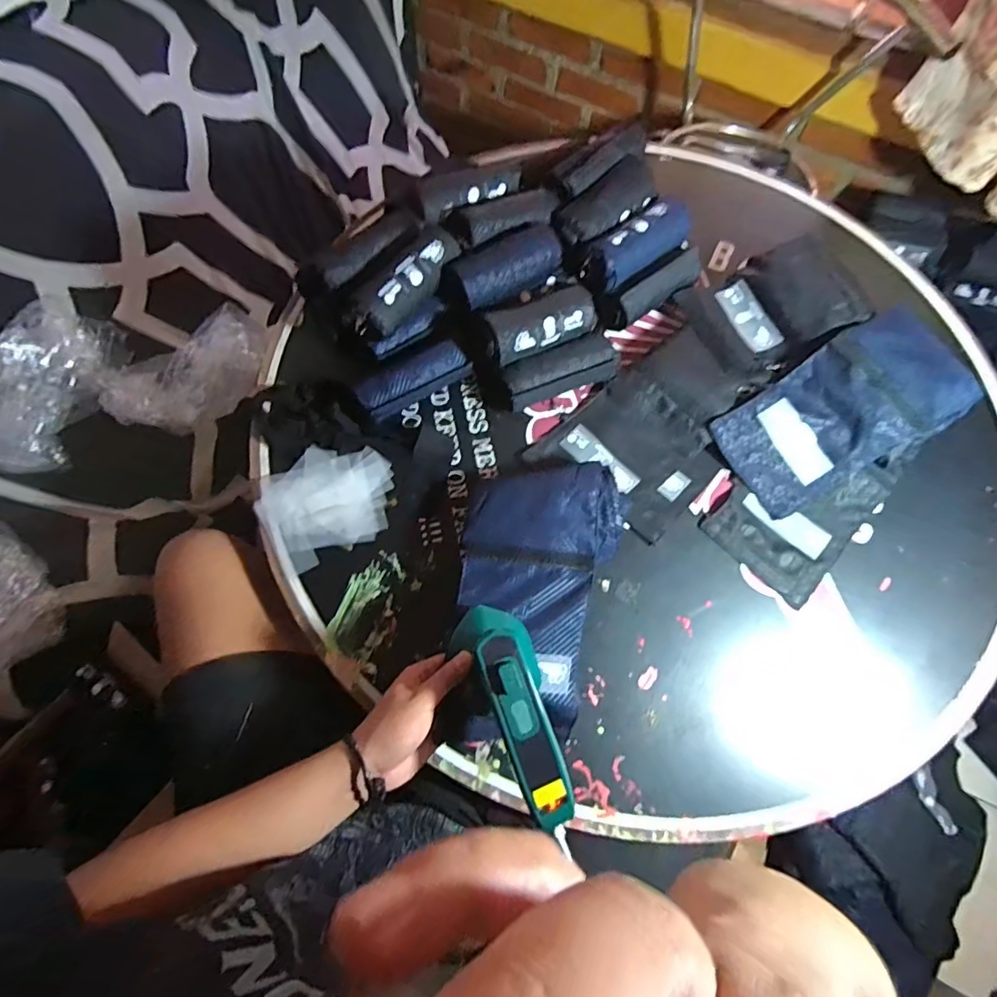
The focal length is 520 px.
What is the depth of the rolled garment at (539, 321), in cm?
63.5
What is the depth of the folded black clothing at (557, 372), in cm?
65.6
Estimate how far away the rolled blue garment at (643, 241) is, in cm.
67.7
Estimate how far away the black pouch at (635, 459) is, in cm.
64.3
